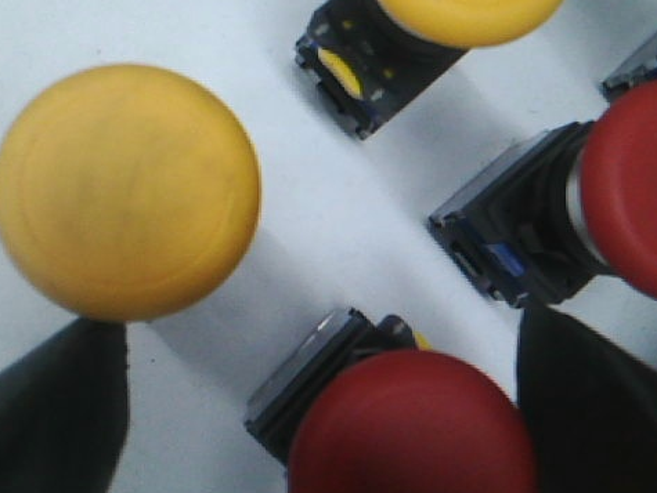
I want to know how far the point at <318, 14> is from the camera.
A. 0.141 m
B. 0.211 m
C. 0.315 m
A. 0.141 m
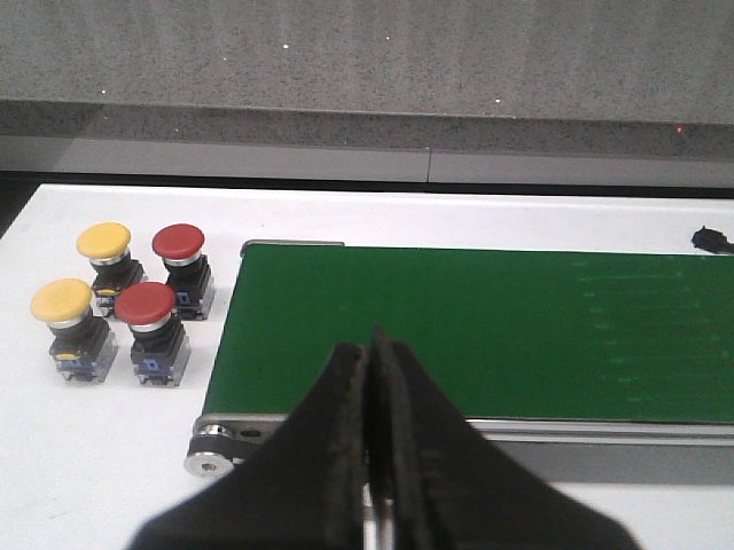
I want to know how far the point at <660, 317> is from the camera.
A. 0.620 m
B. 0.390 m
B. 0.390 m
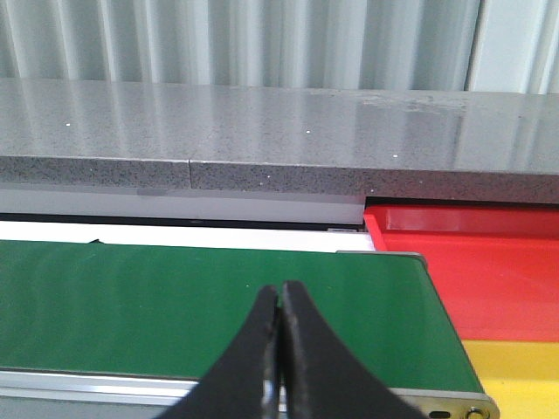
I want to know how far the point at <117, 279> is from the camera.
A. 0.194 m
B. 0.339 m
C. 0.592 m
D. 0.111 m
B. 0.339 m
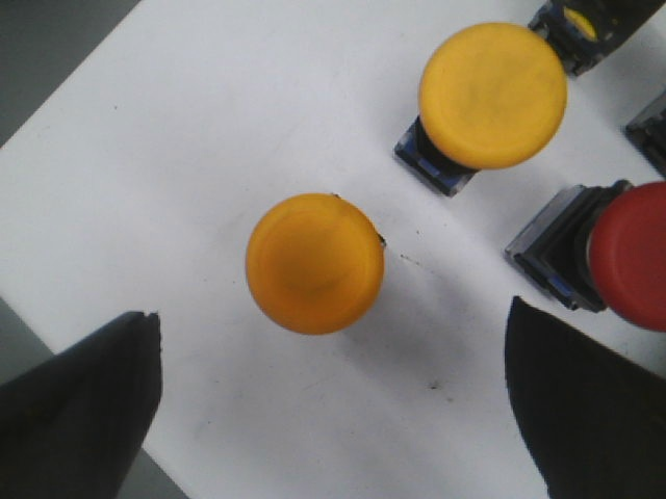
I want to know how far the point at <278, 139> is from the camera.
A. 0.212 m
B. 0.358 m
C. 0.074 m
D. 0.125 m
A. 0.212 m
